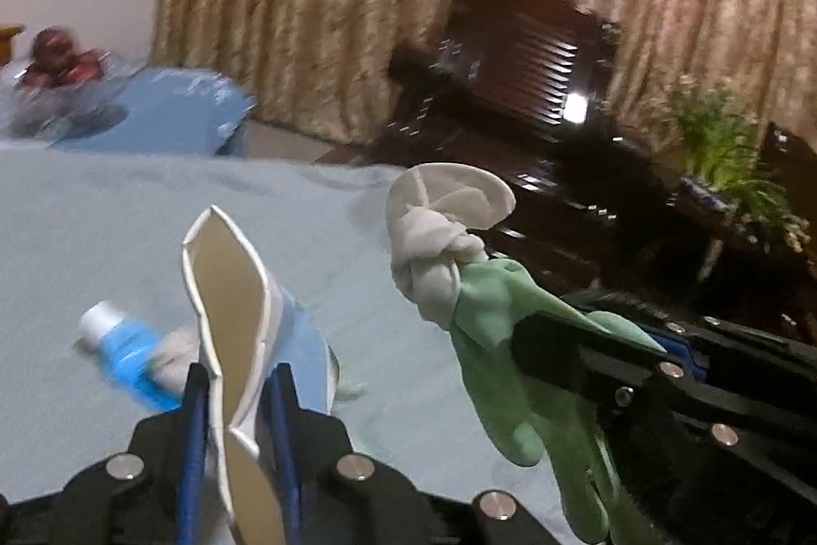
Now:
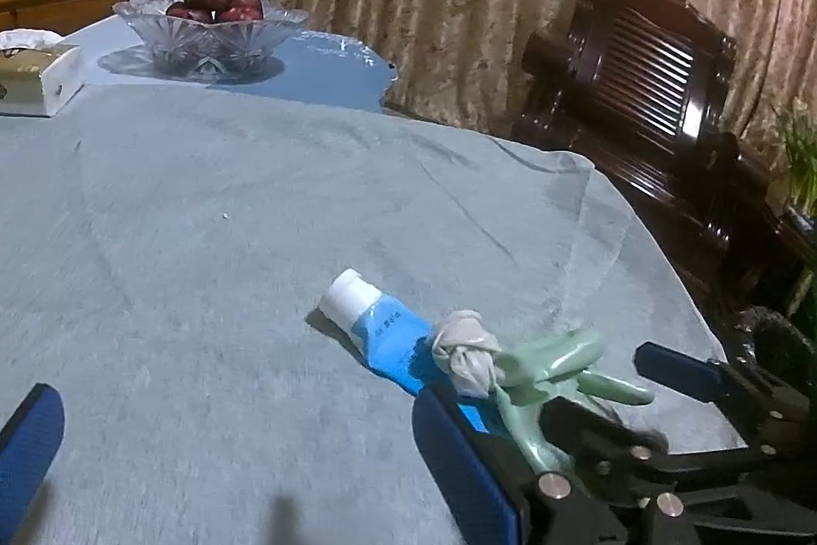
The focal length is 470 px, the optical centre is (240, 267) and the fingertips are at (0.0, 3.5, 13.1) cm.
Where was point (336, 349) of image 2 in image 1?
[87, 368]
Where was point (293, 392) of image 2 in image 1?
[47, 401]
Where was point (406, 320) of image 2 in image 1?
[143, 340]
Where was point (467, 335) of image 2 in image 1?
[169, 349]
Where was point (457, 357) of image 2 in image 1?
[159, 367]
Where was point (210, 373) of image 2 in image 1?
out of view
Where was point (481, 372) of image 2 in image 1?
[176, 379]
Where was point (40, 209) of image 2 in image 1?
out of view
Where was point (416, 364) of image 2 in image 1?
[145, 375]
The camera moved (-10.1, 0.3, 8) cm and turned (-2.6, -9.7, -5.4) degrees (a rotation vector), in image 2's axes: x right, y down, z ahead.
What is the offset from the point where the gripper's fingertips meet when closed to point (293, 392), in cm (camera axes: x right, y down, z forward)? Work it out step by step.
Match in image 1: (47, 401)
Lens distortion: too large to triangulate
Depth by eye ≈ 20.9 cm
Right of the camera = (x − centre x) × depth ÷ focal length = (293 − 240) × 20.9 ÷ 470 = 2.4 cm
Down from the camera = (y − centre y) × depth ÷ focal length = (392 − 267) × 20.9 ÷ 470 = 5.6 cm
Offset = (right, down, depth) − fingertips = (2.4, 5.6, 20.9) − (0.0, 3.5, 13.1) = (2.4, 2.1, 7.8) cm
Between the fingers? no
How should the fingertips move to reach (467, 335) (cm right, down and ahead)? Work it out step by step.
Match in image 1: (169, 349)
Lens distortion: too large to triangulate
Depth by eye ≈ 19.6 cm
Right of the camera ≈ 10.4 cm
Down from the camera ≈ 3.1 cm
Offset = (right, down, depth) − fingertips = (10.4, 3.1, 19.6) − (0.0, 3.5, 13.1) = (10.4, -0.4, 6.5) cm
Between the fingers? no
